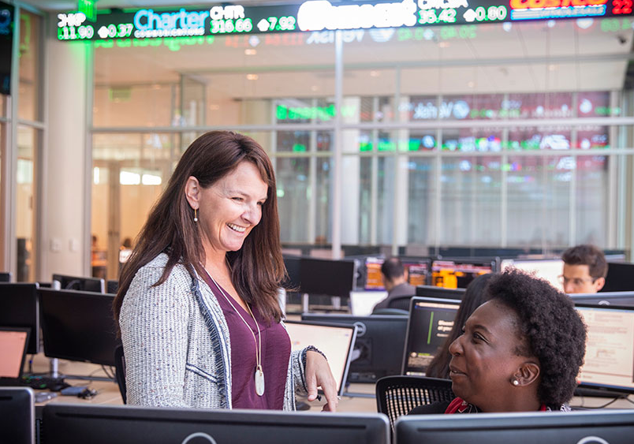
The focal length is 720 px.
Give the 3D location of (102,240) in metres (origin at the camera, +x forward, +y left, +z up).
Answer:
(8.99, 2.67, -0.23)

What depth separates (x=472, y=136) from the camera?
8.24 meters

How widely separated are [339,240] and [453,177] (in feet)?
5.04

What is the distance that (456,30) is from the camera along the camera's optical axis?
8060mm

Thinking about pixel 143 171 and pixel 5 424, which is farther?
pixel 143 171

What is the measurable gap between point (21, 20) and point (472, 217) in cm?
569

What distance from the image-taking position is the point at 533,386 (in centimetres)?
157

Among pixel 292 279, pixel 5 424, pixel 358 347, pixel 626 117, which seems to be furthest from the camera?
pixel 626 117

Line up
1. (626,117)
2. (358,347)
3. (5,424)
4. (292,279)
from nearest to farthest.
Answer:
(5,424)
(358,347)
(292,279)
(626,117)

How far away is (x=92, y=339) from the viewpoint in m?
3.84

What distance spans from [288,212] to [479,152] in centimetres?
233

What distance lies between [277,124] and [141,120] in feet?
5.67

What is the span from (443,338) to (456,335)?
0.86 m

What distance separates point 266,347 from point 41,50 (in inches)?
311

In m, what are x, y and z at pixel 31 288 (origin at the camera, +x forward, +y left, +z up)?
(3.92, 1.54, -0.36)

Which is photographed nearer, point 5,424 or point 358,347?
point 5,424

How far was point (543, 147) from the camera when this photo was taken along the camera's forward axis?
8014mm

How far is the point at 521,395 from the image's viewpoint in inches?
62.0

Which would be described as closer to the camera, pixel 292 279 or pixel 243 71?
pixel 292 279

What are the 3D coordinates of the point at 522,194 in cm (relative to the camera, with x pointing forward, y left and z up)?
(834, -239, 32)

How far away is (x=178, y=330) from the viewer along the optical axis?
145cm

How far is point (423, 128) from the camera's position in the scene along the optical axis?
27.2 ft

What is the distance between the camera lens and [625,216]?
311 inches
